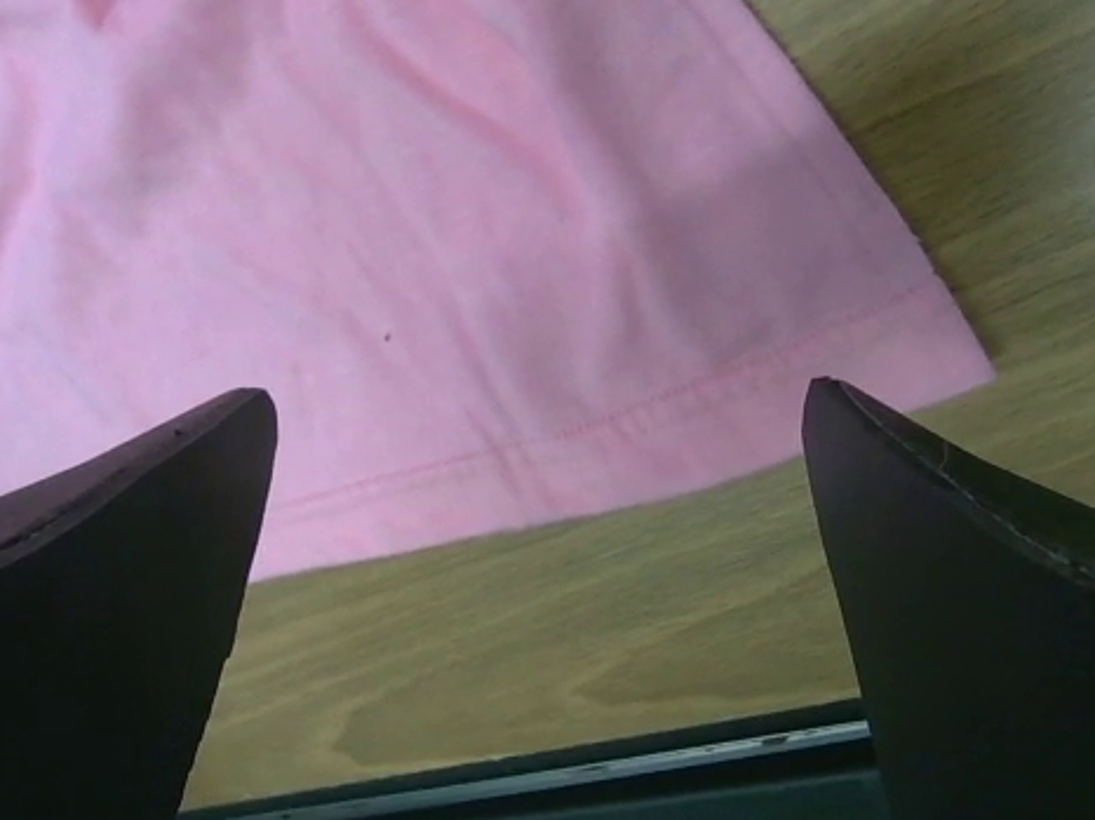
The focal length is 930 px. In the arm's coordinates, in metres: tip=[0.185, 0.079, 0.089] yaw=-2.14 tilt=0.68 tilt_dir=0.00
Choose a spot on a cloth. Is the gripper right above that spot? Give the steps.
Cloth: at (252, 52)
Where the gripper would land: (667, 288)
Gap right in the picture ≈ -0.106 m
Gap up in the picture ≈ 0.051 m
Picture right, in the arm's axes = (cos(yaw), sin(yaw)) = (cos(-2.14), sin(-2.14)) = (-0.539, -0.842)
Picture up, in the arm's axes = (-sin(yaw), cos(yaw)) = (0.842, -0.539)
Move = gap right · picture right + gap up · picture up = -0.106 · (-0.539, -0.842) + 0.051 · (0.842, -0.539) = (0.100, 0.062) m
New position = tip + move = (0.185, 0.079) + (0.100, 0.062) = (0.285, 0.141) m
Distance to move = √(0.100² + 0.062²) = 0.118 m
Lined up (within 0.02 m)? 0.118 ≥ 0.02, so no
